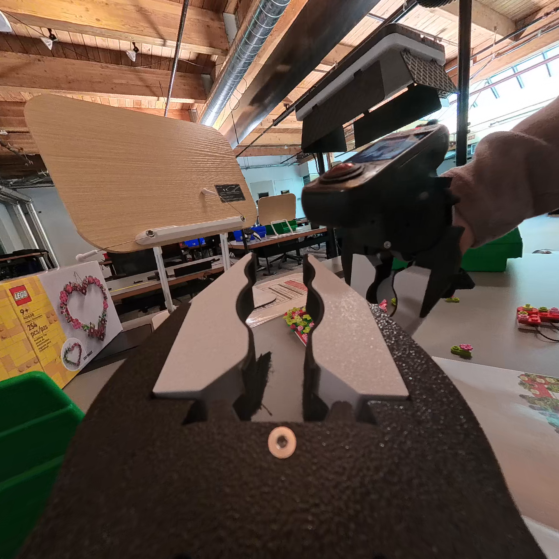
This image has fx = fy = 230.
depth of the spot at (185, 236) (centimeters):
40.7
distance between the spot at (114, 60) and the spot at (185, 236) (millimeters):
4743
